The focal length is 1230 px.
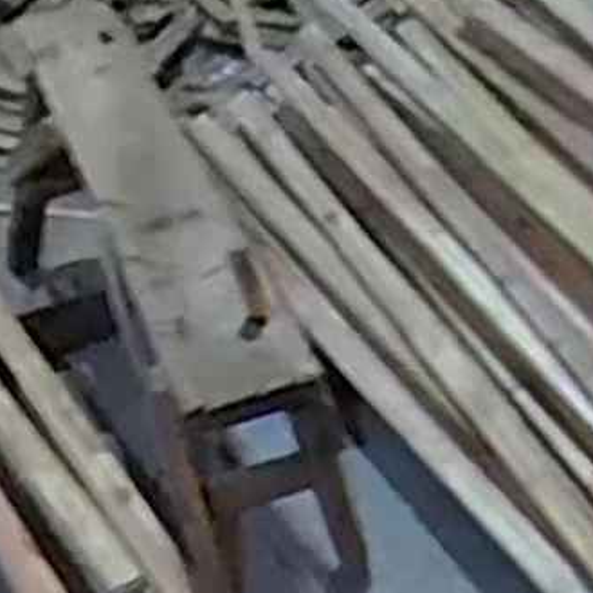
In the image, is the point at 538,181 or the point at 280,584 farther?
the point at 538,181

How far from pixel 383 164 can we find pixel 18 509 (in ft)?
2.731

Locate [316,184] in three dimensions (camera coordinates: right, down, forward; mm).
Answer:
(35, -190, 2138)

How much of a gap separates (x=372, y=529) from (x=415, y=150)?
0.709 metres

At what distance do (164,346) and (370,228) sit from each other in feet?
2.268

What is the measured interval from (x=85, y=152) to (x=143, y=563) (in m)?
0.625

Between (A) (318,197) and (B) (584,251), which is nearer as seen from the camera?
(B) (584,251)

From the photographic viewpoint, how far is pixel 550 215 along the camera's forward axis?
1777 mm

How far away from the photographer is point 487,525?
5.175ft

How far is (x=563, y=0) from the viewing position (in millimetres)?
2142

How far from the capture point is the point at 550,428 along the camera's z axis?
1572 millimetres

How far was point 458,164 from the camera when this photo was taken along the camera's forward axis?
1.983m

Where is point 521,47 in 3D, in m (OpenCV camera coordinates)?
(0.364, -0.400, 1.997)

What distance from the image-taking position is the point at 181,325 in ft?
4.570

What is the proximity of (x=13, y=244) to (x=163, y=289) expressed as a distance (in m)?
0.891

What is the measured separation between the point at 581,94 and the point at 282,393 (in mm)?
862

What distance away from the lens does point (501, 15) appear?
2.092m

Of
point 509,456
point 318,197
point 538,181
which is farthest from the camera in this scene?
point 318,197

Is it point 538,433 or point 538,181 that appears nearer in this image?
point 538,433

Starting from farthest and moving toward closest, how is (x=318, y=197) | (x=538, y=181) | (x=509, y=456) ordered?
(x=318, y=197)
(x=538, y=181)
(x=509, y=456)

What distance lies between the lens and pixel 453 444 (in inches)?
65.19

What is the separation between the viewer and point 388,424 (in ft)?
5.749

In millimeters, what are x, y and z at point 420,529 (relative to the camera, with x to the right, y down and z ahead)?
(164, 307, 1607)
